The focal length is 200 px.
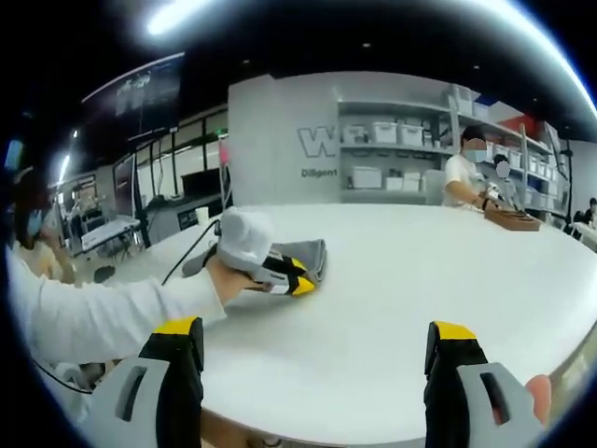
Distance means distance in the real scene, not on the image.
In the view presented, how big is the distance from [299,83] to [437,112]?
2.03m

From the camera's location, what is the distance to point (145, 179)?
3.92m

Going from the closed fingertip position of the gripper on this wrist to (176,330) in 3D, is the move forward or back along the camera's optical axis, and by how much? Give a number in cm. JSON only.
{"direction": "back", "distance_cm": 4.8}

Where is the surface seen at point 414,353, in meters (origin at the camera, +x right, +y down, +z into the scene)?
(0.144, 0.164, 0.201)

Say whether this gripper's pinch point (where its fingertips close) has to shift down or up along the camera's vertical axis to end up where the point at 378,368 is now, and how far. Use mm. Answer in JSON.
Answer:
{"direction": "down", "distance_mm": 115}

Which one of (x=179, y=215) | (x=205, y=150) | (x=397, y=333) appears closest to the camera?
(x=397, y=333)

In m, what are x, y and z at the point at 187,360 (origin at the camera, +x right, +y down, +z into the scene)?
(-0.053, 0.057, 0.061)

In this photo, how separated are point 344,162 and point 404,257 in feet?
7.86

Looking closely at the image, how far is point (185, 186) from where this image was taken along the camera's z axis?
3.34 metres

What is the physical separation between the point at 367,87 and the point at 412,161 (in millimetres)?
1327

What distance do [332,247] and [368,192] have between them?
2.07 meters

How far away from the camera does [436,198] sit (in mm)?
1499

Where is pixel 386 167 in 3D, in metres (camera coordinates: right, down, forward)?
(1.104, -0.904, 2.516)

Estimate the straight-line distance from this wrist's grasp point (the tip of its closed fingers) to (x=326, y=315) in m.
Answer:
0.20

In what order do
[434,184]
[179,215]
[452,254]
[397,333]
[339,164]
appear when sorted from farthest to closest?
[339,164]
[179,215]
[434,184]
[452,254]
[397,333]

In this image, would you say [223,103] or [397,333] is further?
[223,103]

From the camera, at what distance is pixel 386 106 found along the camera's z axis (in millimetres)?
2026

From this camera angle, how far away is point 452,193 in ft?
3.82

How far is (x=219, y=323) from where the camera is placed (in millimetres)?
285

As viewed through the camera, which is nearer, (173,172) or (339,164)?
(339,164)

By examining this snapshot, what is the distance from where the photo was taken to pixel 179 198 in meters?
2.56

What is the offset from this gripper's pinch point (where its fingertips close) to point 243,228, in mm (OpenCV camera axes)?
(-86, -60, 96)

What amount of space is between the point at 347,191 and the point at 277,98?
1825 millimetres

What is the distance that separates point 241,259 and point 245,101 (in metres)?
3.33

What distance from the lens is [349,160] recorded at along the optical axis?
259.3 centimetres

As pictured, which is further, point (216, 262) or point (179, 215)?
point (179, 215)

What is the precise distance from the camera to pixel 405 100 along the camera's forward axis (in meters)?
2.22
